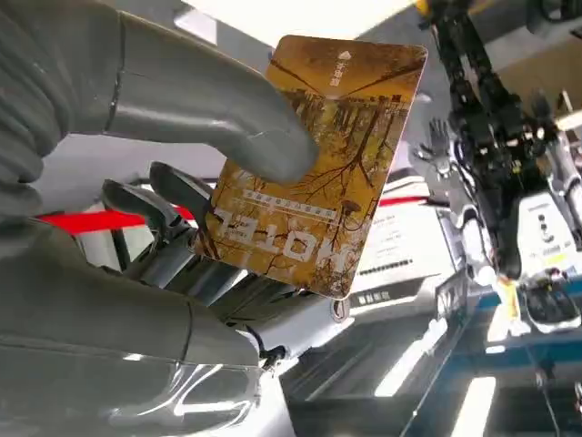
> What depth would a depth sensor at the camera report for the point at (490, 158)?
Approximately 1.82 metres.
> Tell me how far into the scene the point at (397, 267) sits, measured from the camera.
Approximately 7.63 metres.
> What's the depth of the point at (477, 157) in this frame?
Approximately 1.86 metres.
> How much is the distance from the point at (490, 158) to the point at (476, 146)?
Approximately 0.09 metres.
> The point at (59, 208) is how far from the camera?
Approximately 3.64 metres.
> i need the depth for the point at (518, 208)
Approximately 1.75 metres.
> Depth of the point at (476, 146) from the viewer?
Approximately 1.86 metres.
